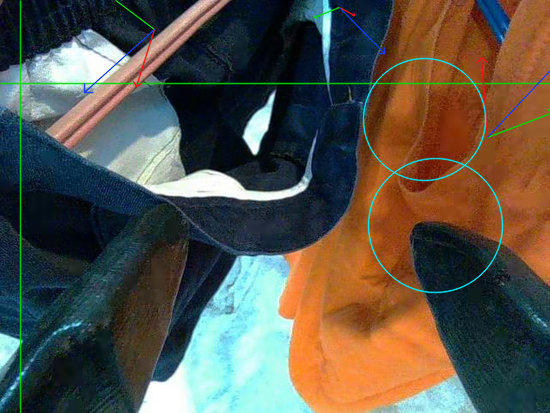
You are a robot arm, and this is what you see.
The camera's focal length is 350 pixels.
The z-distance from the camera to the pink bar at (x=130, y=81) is 13.1 cm.
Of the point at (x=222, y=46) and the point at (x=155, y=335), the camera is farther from the point at (x=222, y=46).
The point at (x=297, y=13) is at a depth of 23.1 cm.
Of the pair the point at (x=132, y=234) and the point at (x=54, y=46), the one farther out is the point at (x=54, y=46).
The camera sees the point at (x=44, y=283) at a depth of 9.5 cm.
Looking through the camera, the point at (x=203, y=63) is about 20.6 cm away.
